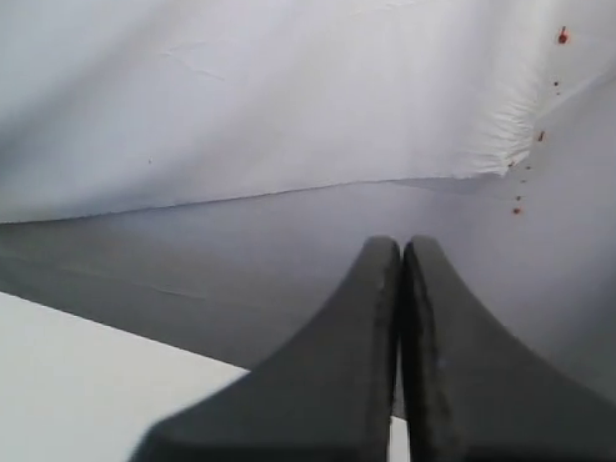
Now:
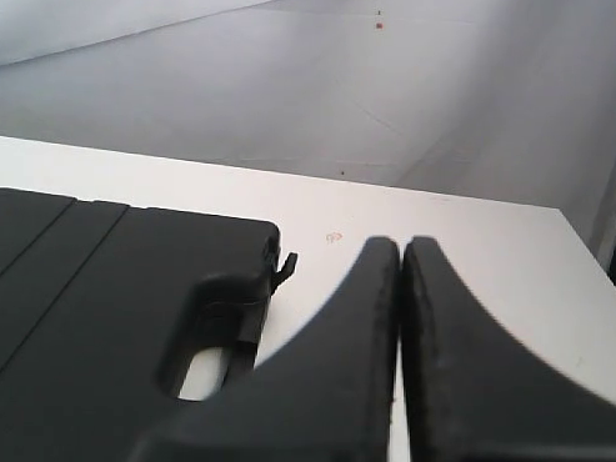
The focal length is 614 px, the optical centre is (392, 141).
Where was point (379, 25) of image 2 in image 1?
[517, 210]
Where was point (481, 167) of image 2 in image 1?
[615, 377]
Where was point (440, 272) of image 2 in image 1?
on the gripper
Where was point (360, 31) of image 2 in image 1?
[496, 215]
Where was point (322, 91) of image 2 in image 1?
hidden
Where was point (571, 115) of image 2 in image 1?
out of view
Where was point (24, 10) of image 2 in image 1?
[174, 162]
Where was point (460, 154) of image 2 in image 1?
[592, 358]
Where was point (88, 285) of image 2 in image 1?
out of view
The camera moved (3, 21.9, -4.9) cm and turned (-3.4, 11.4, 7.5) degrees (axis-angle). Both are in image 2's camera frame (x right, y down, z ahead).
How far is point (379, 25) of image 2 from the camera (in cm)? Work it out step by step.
Same point in image 1: (517, 210)
Lens distortion: small
Corrected for the turn = (517, 210) rotated by (3.4, -11.4, -7.5) degrees = (399, 164)
Shift in y = 164 - 25 = 139 px
Pixels from centre = 164 - 141 = 23 px
Depth = (focal length * move down - pixels from centre * move ahead) / shift = (614 * 21.9 - 23 * (-4.9)) / 139 = (13446.6 - (-112.7)) / 139 = 13559.3 / 139 = 97.5 cm
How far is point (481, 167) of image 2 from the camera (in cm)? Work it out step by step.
Same point in image 1: (615, 377)
Lens distortion: small
Corrected for the turn = (615, 377) rotated by (3.4, -11.4, -7.5) degrees = (506, 304)
Shift in y = 304 - 167 = 137 px
Pixels from centre = 304 - 141 = 163 px
Depth = (focal length * move down - pixels from centre * move ahead) / shift = (614 * 21.9 - 163 * (-4.9)) / 137 = (13446.6 - (-798.7)) / 137 = 14245.3 / 137 = 104.0 cm
